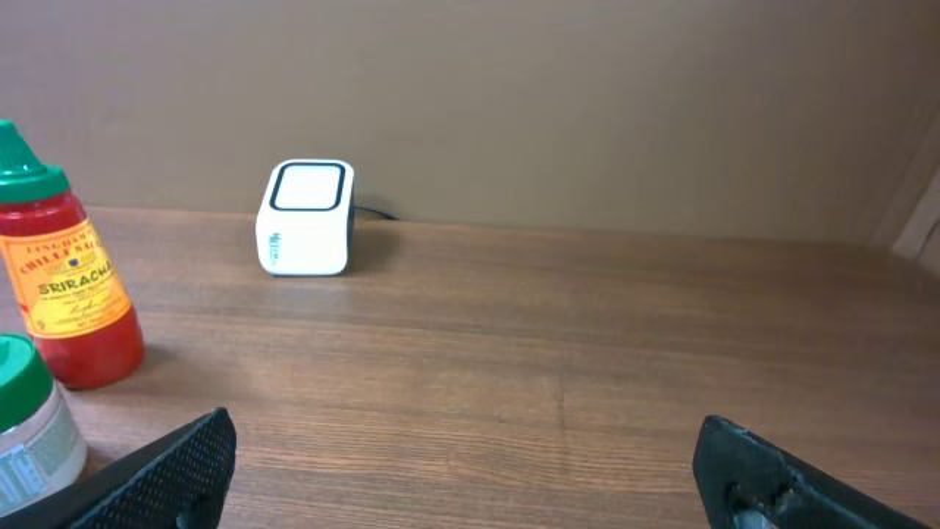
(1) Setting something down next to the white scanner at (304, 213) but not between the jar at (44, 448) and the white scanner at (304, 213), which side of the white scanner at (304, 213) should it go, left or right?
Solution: Right
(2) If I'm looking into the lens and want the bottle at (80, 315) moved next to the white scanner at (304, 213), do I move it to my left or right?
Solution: Left
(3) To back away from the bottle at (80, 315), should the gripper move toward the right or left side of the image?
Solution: Right
